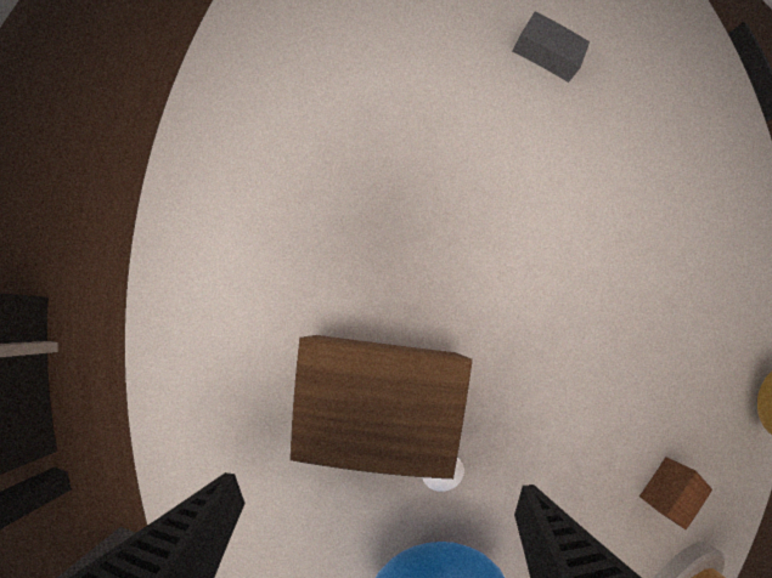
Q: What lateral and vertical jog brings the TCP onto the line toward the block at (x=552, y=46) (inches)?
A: 3.6 in right / 7.6 in up
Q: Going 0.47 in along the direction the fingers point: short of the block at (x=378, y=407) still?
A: Yep
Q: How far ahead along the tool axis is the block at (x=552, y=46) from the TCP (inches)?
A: 4.3 in
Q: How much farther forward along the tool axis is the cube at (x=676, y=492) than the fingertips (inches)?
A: 1.1 in
